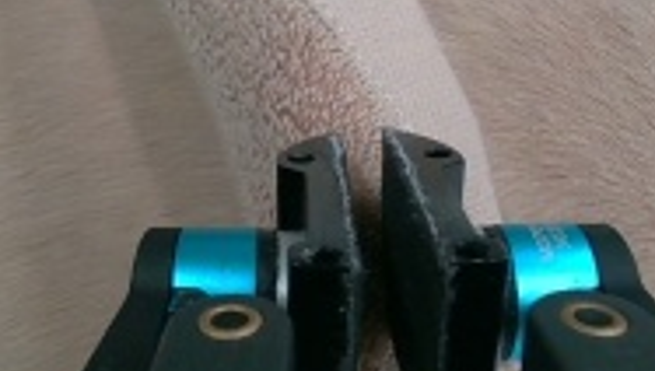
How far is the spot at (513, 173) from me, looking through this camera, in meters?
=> Approximately 0.211 m.
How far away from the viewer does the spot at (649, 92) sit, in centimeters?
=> About 22.7 cm from the camera.
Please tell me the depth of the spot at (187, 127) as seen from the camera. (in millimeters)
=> Looks like 224 mm.
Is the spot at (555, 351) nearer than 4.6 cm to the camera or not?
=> Nope.
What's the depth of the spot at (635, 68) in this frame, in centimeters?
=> Roughly 23.2 cm.
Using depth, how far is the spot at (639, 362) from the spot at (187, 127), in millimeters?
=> 175 mm or so.
